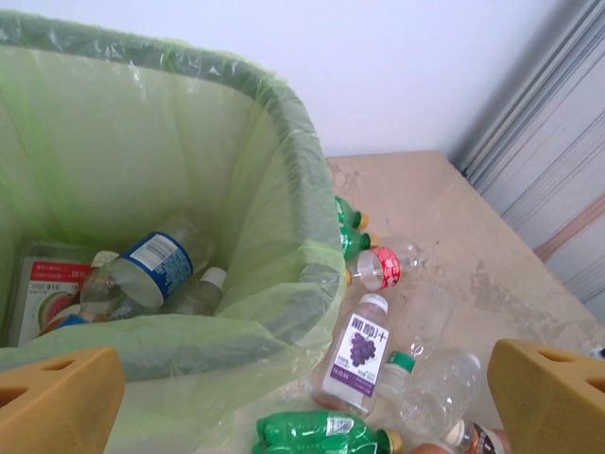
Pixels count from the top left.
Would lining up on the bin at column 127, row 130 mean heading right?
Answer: No.
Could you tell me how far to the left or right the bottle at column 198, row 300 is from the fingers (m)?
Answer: Left by 0.096 meters.
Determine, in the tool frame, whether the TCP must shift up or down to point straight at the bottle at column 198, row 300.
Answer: Down.
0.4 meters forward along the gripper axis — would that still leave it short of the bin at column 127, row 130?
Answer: No.
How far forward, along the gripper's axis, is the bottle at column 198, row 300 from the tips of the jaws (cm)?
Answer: 21.1 centimeters.
